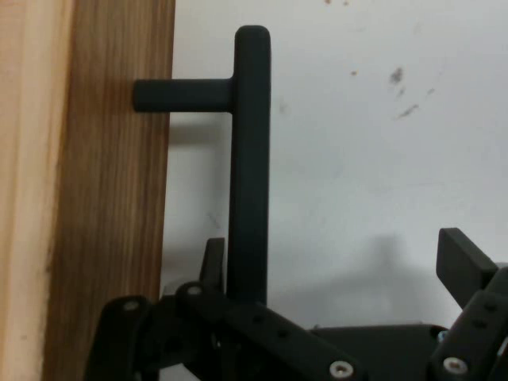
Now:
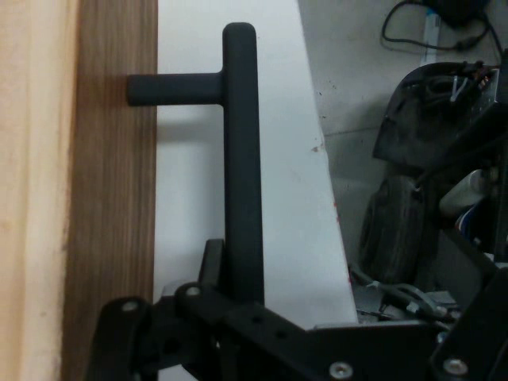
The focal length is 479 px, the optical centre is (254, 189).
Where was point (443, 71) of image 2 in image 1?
out of view
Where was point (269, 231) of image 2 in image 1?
out of view
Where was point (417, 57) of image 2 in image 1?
out of view
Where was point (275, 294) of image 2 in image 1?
out of view
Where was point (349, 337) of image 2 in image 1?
on the gripper
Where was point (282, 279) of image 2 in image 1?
out of view
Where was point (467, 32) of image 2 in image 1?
out of view
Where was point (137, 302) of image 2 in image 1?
on the gripper
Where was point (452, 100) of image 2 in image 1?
out of view
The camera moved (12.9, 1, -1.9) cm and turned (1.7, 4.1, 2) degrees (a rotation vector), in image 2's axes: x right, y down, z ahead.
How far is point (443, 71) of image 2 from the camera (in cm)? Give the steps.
Same point in image 1: out of view, so can't triangulate
Depth by eye ~ 68.0 cm
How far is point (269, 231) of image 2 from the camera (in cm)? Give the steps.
Same point in image 1: out of view, so can't triangulate
Depth by eye ~ 25.1 cm
